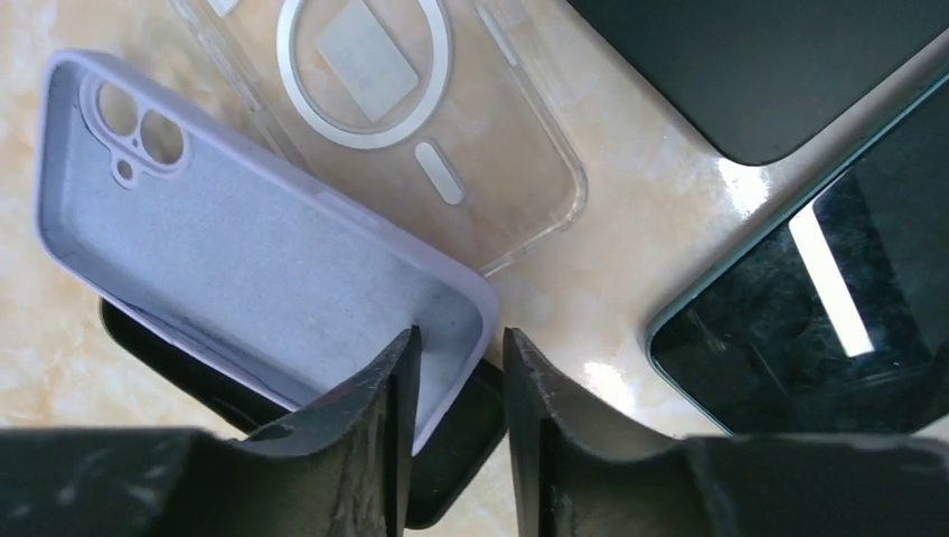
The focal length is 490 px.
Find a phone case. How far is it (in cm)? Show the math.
Pixel: (271, 276)
Opposite edges: (38, 136), (458, 390)
Apparent size = √((458 - 38)² + (390 - 136)²) = 491 px
Actual size ≈ 14.7 cm
Depth = focal length · actual size / apparent size = 490 · 14.7 / 491 = 14.7 cm
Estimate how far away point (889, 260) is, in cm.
12.3
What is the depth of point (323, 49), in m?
0.145
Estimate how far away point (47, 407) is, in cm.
22.7
